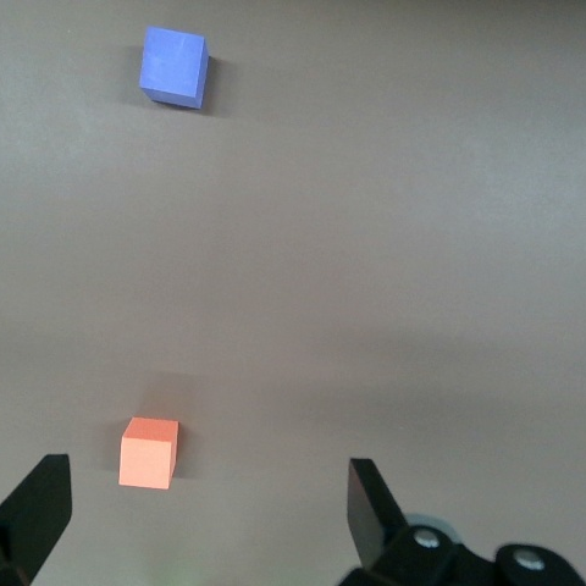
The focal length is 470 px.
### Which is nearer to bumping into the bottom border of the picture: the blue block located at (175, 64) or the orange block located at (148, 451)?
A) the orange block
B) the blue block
A

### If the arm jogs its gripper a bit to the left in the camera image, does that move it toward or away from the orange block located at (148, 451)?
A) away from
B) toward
B

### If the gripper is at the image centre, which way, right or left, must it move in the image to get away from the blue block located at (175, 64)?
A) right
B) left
A

